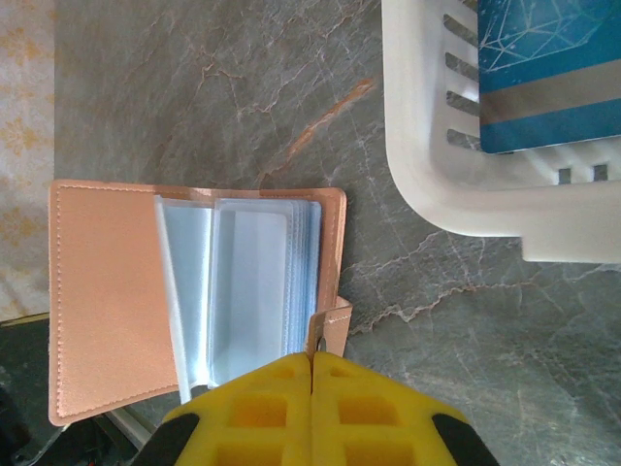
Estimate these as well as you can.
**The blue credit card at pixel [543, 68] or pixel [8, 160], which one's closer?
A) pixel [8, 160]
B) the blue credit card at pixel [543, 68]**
B

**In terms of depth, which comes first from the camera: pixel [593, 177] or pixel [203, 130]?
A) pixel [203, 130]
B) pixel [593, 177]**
B

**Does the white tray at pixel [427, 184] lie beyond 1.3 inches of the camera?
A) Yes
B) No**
A

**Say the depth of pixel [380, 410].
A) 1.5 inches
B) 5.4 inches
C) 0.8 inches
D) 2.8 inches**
D

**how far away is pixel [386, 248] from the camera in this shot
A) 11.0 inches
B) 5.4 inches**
B

